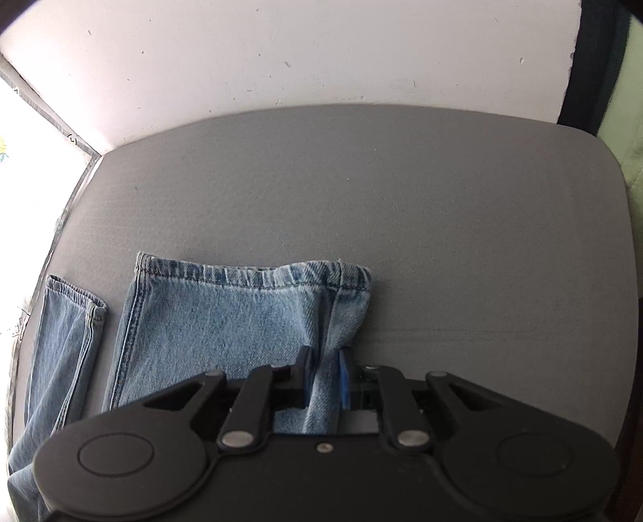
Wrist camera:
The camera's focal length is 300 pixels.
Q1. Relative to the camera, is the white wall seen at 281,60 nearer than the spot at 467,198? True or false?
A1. false

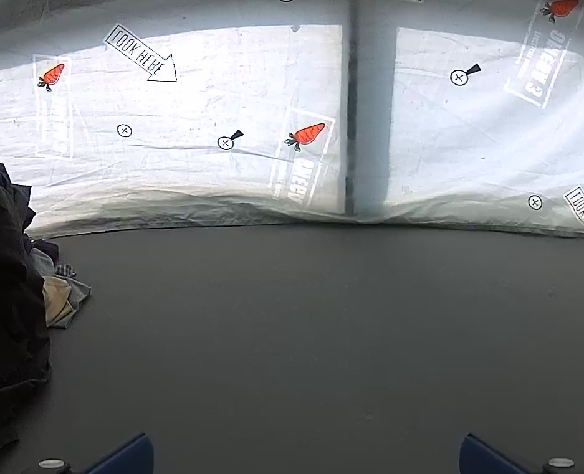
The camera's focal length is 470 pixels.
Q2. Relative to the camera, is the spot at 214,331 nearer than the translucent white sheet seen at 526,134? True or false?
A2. true

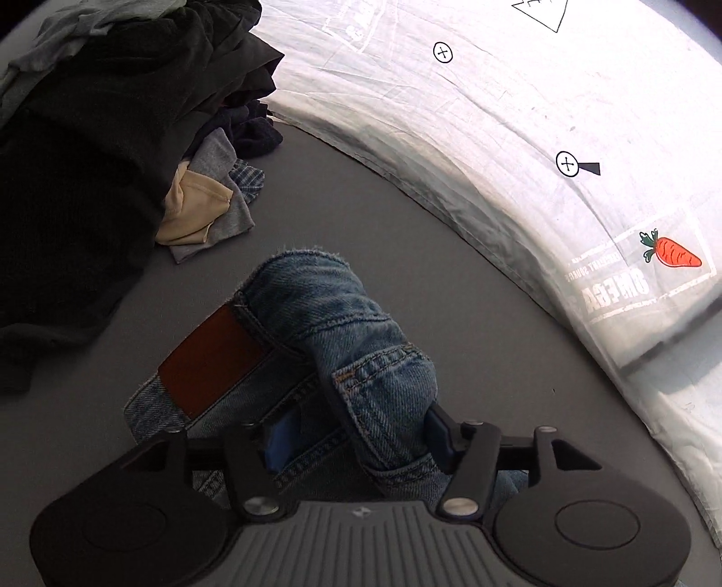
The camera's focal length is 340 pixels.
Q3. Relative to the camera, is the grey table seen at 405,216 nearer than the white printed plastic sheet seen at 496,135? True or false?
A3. false

